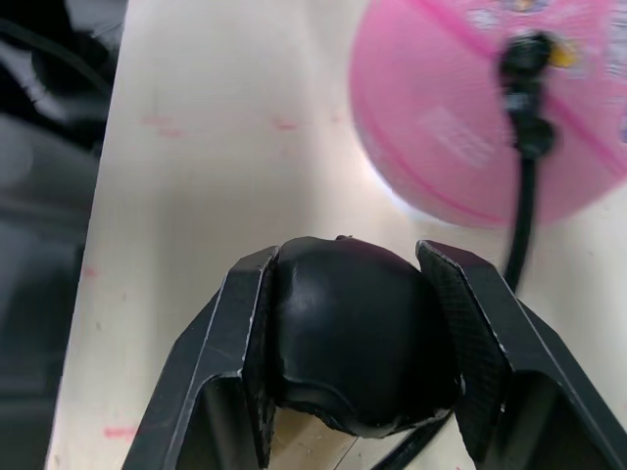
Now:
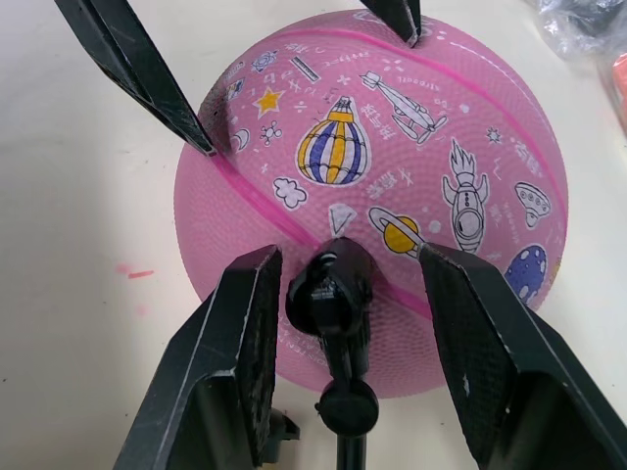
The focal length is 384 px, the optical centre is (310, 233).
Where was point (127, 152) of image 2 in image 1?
[274, 40]
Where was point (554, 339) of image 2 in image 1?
on the gripper
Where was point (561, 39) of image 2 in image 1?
out of view
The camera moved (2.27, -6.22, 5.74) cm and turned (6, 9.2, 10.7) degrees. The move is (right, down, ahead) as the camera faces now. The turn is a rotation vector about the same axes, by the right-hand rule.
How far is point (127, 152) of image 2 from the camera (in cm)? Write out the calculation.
Same point in image 1: (274, 40)
Lens distortion: small
Without the rotation = (274, 40) rotated by (-6, -9.2, -10.7) degrees = (182, 98)
Disparity in x = 182 - 127 = 55 px
Pixels from centre = 182 - 310 = -128 px
Depth = (focal length · move right - pixels from centre · move ahead) / disparity = (384 · 2.27 - (-128) · 5.74) / 55 = (871.68 - (-734.72)) / 55 = 1606.4 / 55 = 29.2 cm
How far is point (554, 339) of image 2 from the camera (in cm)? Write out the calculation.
Same point in image 1: it moves with the camera, so can't triangulate
Depth ≈ 6.3 cm
